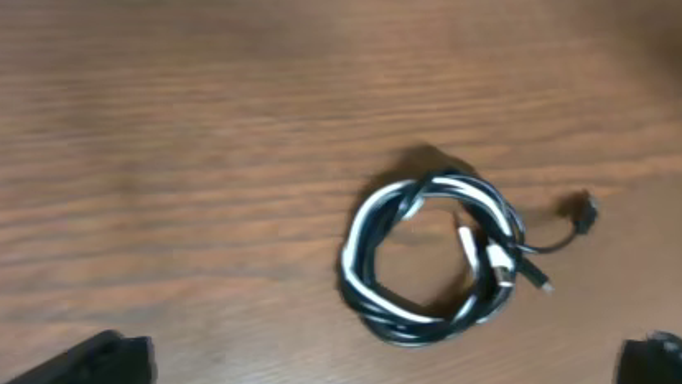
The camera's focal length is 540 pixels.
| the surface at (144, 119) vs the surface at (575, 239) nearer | the surface at (144, 119) |
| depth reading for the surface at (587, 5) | 423 mm |
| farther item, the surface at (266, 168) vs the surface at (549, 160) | the surface at (549, 160) |
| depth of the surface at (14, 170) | 291 mm |
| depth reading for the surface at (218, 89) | 326 mm |
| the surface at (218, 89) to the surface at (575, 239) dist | 276 mm |
